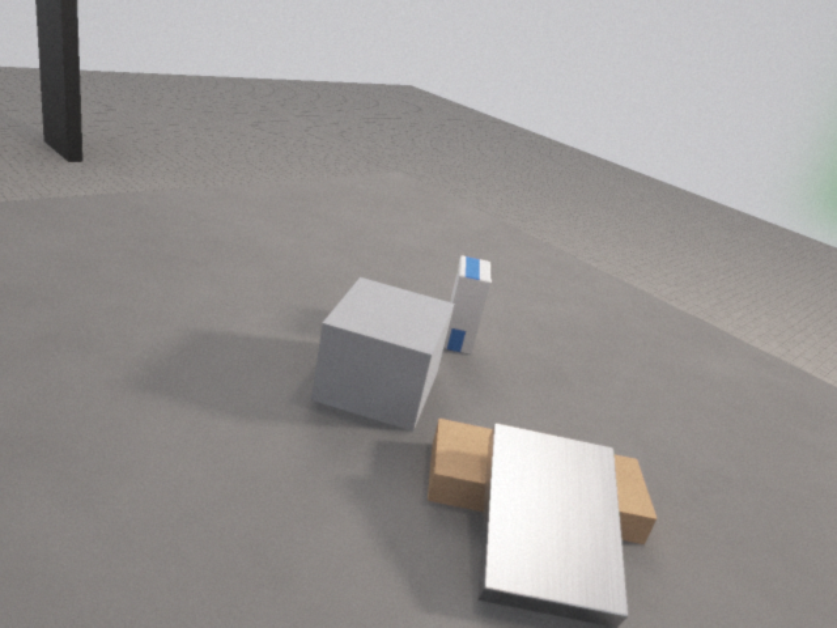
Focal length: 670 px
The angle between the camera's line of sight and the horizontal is 27 degrees.
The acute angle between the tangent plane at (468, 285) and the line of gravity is 1 degree.
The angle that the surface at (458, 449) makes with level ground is 0 degrees.
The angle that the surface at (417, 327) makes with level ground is 0 degrees.
